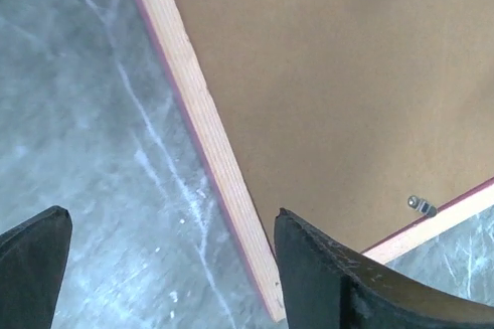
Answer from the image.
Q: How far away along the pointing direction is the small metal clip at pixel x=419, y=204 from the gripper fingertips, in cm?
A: Along the gripper's pointing direction, the small metal clip at pixel x=419, y=204 lies ahead of the fingertips by 7.8 centimeters.
